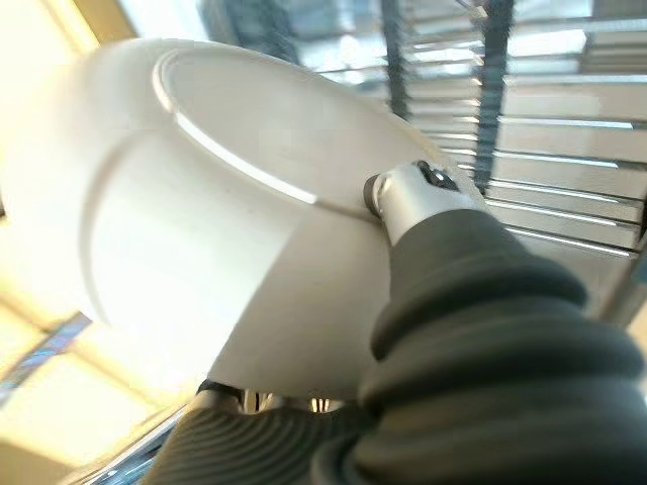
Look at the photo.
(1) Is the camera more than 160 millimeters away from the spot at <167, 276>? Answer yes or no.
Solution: No
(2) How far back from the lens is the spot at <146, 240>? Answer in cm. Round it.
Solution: 8 centimeters
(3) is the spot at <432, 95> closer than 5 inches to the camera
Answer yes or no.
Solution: No
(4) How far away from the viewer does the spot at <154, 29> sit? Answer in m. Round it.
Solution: 0.33 meters
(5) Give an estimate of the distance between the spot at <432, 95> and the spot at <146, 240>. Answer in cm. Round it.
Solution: 31 centimeters
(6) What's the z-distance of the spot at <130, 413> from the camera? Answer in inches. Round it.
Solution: 19 inches
